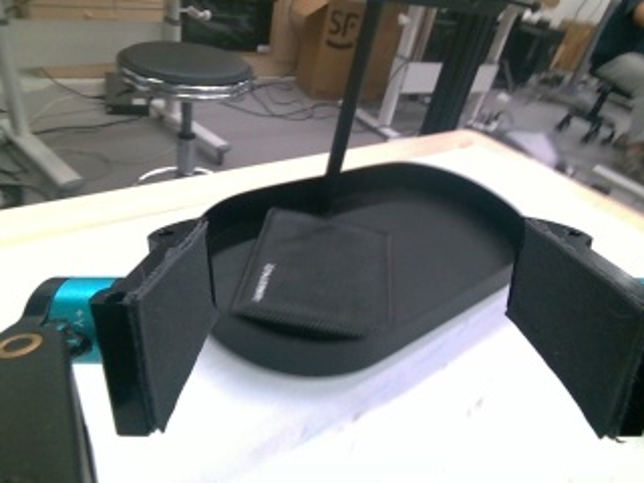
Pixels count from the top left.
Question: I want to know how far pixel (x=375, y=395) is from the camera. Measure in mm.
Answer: 243 mm, roughly.

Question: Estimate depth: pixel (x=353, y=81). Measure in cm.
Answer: Maybe 32 cm.

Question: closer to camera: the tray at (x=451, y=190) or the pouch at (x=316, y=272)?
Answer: It's the pouch.

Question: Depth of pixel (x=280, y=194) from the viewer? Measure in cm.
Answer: 35 cm, roughly.

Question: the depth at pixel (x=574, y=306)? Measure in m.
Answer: The camera is 0.08 m from pixel (x=574, y=306).

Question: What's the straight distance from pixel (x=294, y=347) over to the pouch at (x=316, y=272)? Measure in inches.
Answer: approx 3 in

